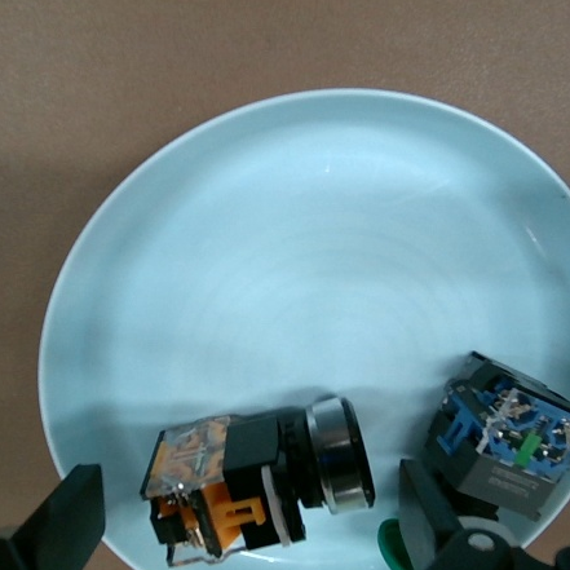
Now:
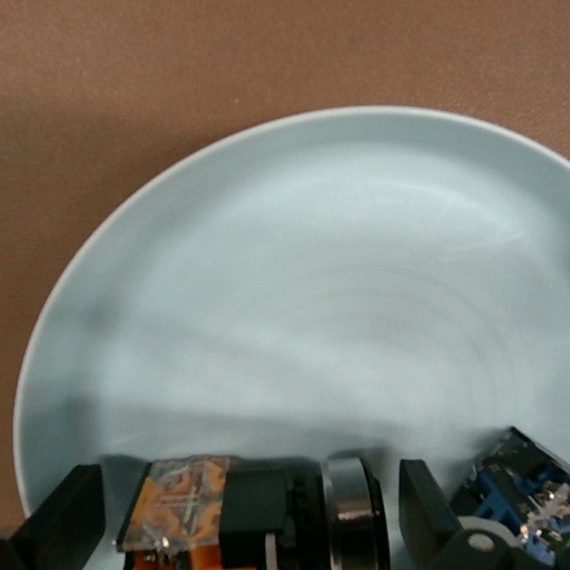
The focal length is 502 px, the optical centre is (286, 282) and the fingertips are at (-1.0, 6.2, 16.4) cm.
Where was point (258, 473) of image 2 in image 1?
[253, 423]
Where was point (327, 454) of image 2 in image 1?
[312, 400]
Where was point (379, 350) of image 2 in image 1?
[342, 303]
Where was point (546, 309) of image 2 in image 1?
[482, 243]
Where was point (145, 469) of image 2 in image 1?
[159, 436]
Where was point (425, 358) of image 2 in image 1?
[384, 303]
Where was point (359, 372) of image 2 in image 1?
[329, 326]
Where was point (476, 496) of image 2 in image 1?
[449, 416]
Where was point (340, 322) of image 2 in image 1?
[303, 284]
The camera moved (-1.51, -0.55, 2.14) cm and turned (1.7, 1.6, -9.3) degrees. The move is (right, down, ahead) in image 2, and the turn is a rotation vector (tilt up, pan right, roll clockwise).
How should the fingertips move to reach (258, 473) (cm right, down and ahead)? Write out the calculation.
Match in image 1: (253, 423)
Lens distortion: small
Without the rotation = (253, 423) rotated by (-1.7, -1.6, 9.3) degrees = (215, 431)
Shift in x = 215 - 258 = -43 px
Pixels from centre = 215 - 286 = -71 px
Depth = (focal length * move right - pixels from centre * move ahead) / shift = (502 * (-1.51) - (-71) * 2.14) / (-43) = (-758.02 - (-151.94)) / (-43) = -606.08 / (-43) = 14.1 cm
Right of the camera = (x - centre x) * depth / focal length = (258 - 286) * 14.1 / 502 = -0.8 cm
Down from the camera = (y - centre y) * depth / focal length = (473 - 282) * 14.1 / 502 = 5.4 cm
From the fingertips = (right, down, depth) - fingertips = (-0.8, 5.4, 14.1) - (-1.0, 6.2, 16.4) = (0.2, -0.8, -2.3) cm
Would closing now pinch that exact spot? maybe
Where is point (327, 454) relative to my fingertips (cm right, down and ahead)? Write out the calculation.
Match in image 1: (312, 400)
Lens distortion: small
Without the rotation = (312, 400) rotated by (-1.7, -1.6, 9.3) degrees = (277, 417)
Shift in x = 277 - 327 = -50 px
Pixels from centre = 277 - 286 = -9 px
Depth = (focal length * move right - pixels from centre * move ahead) / shift = (502 * (-1.51) - (-9) * 2.14) / (-50) = (-758.02 - (-19.26)) / (-50) = -738.76 / (-50) = 14.8 cm
Right of the camera = (x - centre x) * depth / focal length = (327 - 286) * 14.8 / 502 = 1.2 cm
Down from the camera = (y - centre y) * depth / focal length = (454 - 282) * 14.8 / 502 = 5.1 cm
From the fingertips = (right, down, depth) - fingertips = (1.2, 5.1, 14.8) - (-1.0, 6.2, 16.4) = (2.2, -1.1, -1.6) cm
Would closing now pinch that exact spot? maybe
